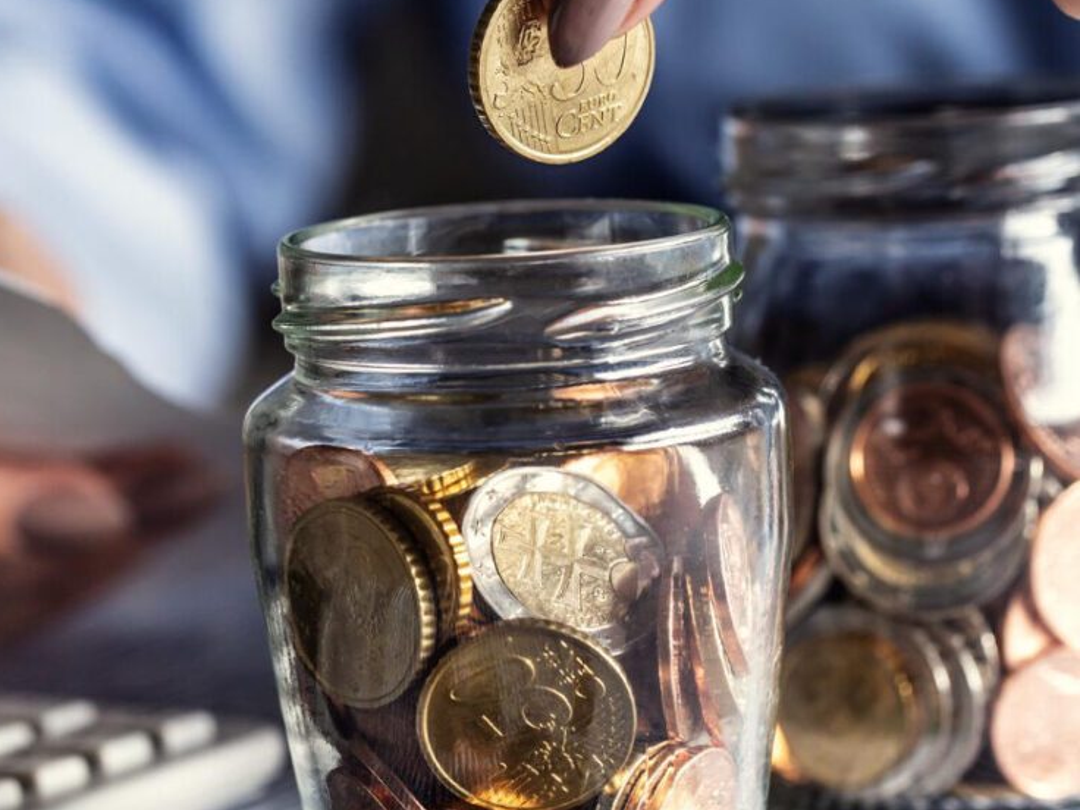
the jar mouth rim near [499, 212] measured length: 55 mm
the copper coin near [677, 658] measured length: 20 mm
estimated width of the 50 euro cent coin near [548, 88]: 23 mm
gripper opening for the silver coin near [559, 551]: 22 mm
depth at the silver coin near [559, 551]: 325 mm
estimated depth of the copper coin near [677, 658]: 331 mm
